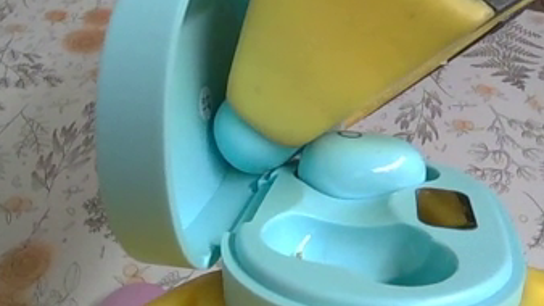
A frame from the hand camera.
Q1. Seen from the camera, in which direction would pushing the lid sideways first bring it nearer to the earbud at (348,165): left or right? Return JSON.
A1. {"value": "right"}

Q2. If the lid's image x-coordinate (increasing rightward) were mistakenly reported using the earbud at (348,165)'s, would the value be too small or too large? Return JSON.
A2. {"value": "too large"}

